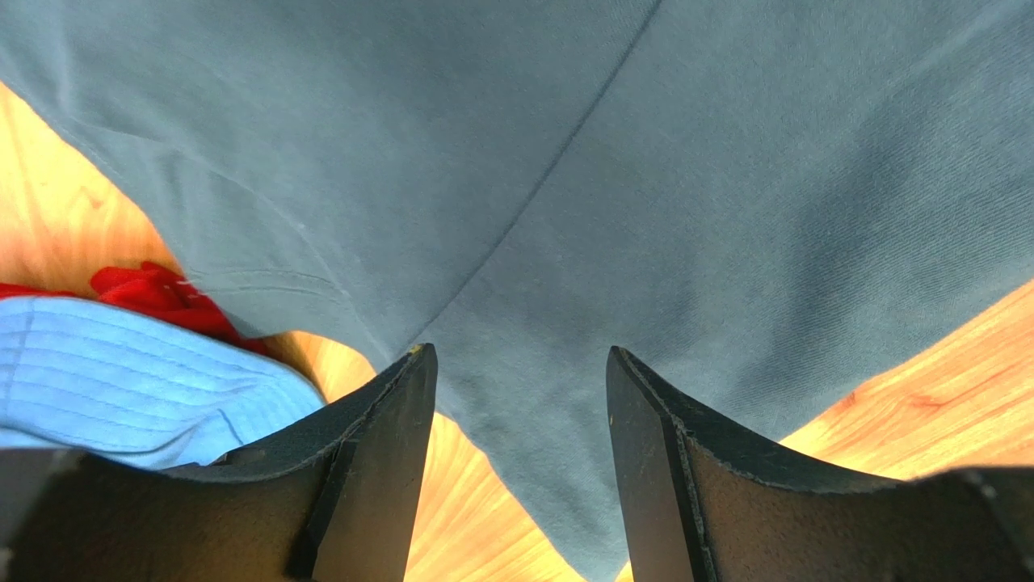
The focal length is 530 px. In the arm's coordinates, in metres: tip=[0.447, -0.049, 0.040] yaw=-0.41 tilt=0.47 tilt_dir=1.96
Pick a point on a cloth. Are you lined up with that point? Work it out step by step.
Cloth: pixel (708, 183)
Spot straight below the gripper: (552, 311)
Gap right in the image ≈ 0.040 m
Gap up in the image ≈ 0.049 m
Image right, in the arm's axes = (cos(yaw), sin(yaw)) = (cos(-0.41), sin(-0.41)) = (0.917, -0.399)
Image up, in the arm's axes = (-sin(yaw), cos(yaw)) = (0.399, 0.917)
Move = gap right * image right + gap up * image up = 0.040 * (0.917, -0.399) + 0.049 * (0.399, 0.917) = (0.056, 0.029) m
Goal = tip + move = (0.447, -0.049) + (0.056, 0.029) = (0.503, -0.020) m
Length of the move = sqrt(0.056^2 + 0.029^2) = 0.063 m
Lined up (within 0.02 m)? 0.063 >= 0.02, so no
